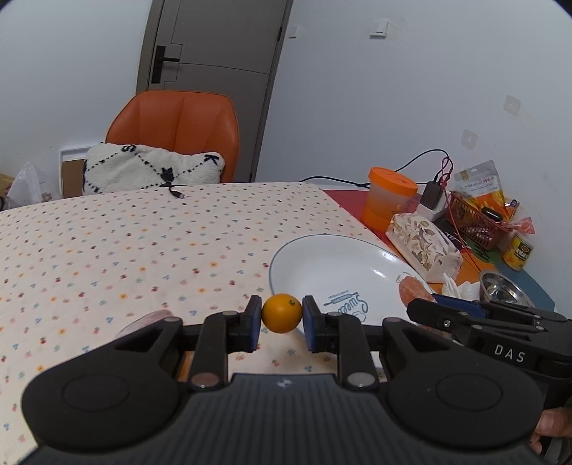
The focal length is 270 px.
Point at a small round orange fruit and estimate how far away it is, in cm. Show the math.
Location: (282, 309)
Edges: (282, 293), (282, 333)
Size in pixels = 333 - 293 = 40 px
True size ≈ 2.2 cm
Distance from the camera = focal length · true size / size in pixels = 270 · 2.2 / 40 = 14.8 cm
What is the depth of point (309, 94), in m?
1.314
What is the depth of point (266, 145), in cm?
176.5
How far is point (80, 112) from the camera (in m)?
1.065
